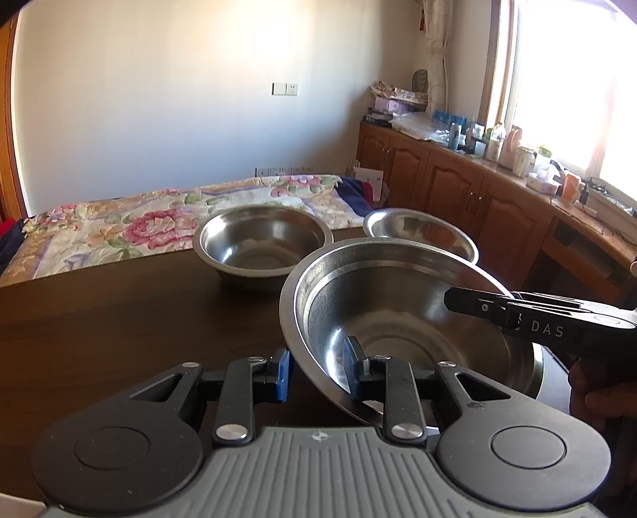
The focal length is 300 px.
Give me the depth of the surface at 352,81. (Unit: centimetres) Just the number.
173.3
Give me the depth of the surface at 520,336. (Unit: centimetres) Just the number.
14.0
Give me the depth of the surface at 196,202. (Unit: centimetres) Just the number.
103.8
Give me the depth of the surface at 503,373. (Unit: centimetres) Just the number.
15.8
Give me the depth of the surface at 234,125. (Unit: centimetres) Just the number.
166.2
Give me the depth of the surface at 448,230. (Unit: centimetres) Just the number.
34.2
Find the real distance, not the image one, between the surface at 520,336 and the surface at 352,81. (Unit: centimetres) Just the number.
212.3
